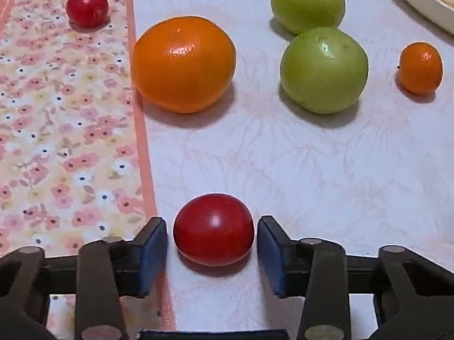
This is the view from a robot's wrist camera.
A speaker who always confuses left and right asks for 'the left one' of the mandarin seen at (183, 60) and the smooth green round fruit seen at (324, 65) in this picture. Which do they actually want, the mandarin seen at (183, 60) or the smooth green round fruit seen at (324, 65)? the smooth green round fruit
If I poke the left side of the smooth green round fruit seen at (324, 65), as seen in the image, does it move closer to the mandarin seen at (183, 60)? no
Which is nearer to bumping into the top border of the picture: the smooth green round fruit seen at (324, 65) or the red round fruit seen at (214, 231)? the smooth green round fruit
